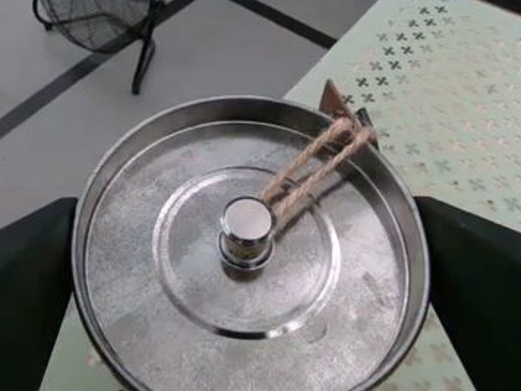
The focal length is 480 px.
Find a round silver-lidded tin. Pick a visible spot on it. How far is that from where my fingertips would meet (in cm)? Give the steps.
Where the fingertips would meet: at (249, 224), depth ~ 11.0 cm
Round silver-lidded tin: at (291, 327), depth ~ 9.1 cm
Forward = object depth - fingertip depth = 9.1 - 11.0 = -1.9 cm
Right of the fingertips ~ 0.7 cm
Down from the fingertips ~ 1.7 cm
Straight-line distance = sqrt(forward**2 + right**2 + down**2) = sqrt((-1.9)**2 + 0.7**2 + 1.7**2) = 2.6 cm
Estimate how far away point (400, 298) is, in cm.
9.6
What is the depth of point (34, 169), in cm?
139.4
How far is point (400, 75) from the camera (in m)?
0.258
